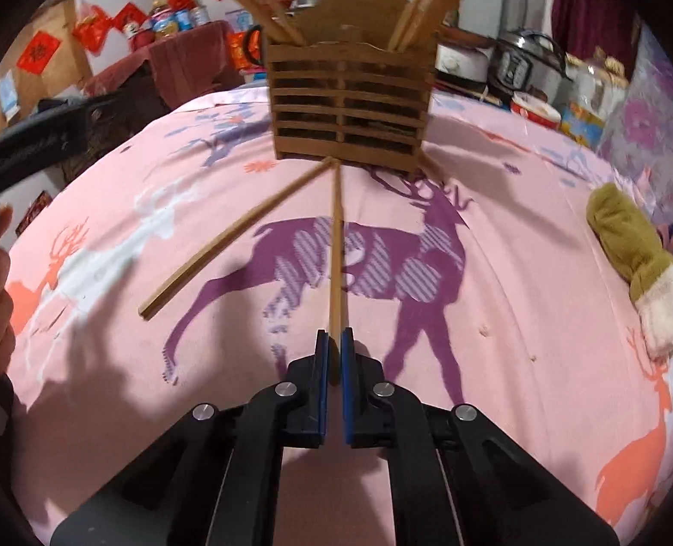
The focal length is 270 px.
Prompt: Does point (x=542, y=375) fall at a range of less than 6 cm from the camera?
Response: No.

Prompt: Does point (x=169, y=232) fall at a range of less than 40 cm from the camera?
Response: Yes.

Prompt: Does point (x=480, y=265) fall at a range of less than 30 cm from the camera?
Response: Yes.

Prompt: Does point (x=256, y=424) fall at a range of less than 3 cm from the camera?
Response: No.

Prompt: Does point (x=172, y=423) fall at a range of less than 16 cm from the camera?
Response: Yes.

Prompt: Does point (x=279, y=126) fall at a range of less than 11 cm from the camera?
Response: No.

